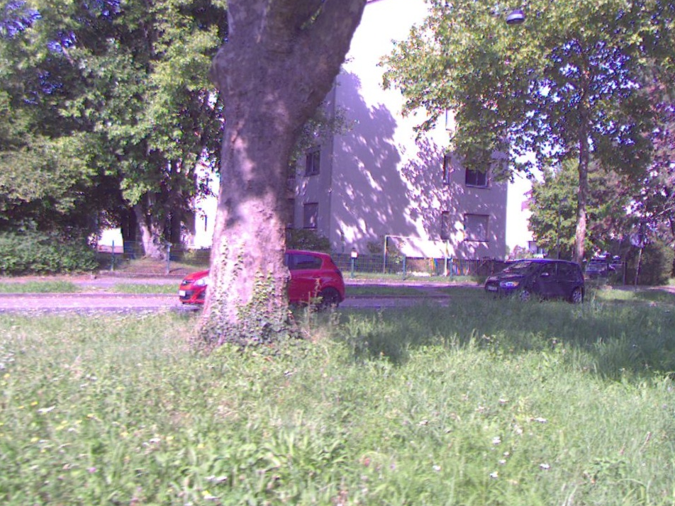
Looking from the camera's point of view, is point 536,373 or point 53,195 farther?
point 53,195

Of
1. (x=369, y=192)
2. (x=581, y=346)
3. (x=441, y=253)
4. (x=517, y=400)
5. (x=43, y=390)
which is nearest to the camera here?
(x=43, y=390)

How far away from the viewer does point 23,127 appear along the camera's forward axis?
82.3 feet

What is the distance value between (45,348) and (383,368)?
3.27 m

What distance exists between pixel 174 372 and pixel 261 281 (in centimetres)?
115

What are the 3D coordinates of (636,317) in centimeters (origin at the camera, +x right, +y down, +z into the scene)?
(424, 88, 977)

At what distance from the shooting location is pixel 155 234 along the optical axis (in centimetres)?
2673

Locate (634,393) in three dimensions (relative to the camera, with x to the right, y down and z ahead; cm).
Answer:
(239, 109, 553)

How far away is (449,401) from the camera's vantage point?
16.6 feet

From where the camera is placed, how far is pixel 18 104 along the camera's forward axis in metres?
25.7

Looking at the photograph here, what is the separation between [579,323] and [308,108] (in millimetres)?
5174

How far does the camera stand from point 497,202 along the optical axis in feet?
126

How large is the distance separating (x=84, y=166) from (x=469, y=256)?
21004 mm

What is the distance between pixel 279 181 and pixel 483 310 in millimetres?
4681

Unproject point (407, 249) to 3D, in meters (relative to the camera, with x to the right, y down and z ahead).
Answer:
(3.62, -0.16, 35.90)

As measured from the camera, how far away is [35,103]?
26904 mm

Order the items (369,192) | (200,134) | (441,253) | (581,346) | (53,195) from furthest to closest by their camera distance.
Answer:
(441,253)
(369,192)
(200,134)
(53,195)
(581,346)

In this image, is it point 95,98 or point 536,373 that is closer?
point 536,373

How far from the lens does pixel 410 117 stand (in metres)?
35.6

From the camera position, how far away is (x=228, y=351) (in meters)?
6.12

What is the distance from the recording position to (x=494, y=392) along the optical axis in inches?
213

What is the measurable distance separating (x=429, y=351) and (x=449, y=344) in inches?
23.7
